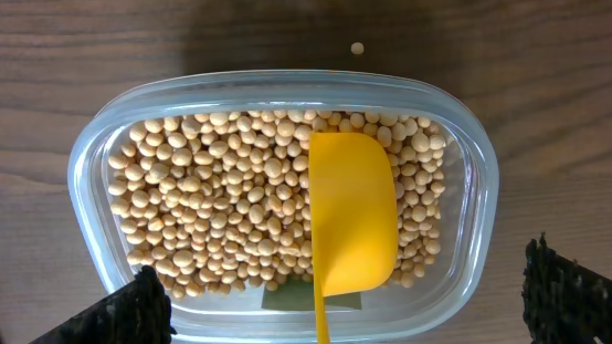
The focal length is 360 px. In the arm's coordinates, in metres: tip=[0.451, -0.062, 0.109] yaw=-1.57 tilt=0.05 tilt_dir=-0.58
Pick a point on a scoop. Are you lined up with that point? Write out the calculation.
Scoop: at (351, 185)
Where the gripper would land: (329, 224)
Error right in the image ≈ 0.008 m
Error up in the image ≈ 0.012 m
Image right, in the arm's axes = (cos(yaw), sin(yaw)) = (cos(-1.57), sin(-1.57)) = (0.001, -1.000)
Image up, in the arm's axes = (-sin(yaw), cos(yaw)) = (1.000, 0.001)
Move = error right × image right + error up × image up = 0.008 × (0.001, -1.000) + 0.012 × (1.000, 0.001) = (0.012, -0.008) m
Target = tip + move = (0.451, -0.062) + (0.012, -0.008) = (0.463, -0.070) m
Length of the move = √(0.012² + (-0.008)²) = 0.014 m
Lined up (within 0.02 m)? 0.014 < 0.02, so yes
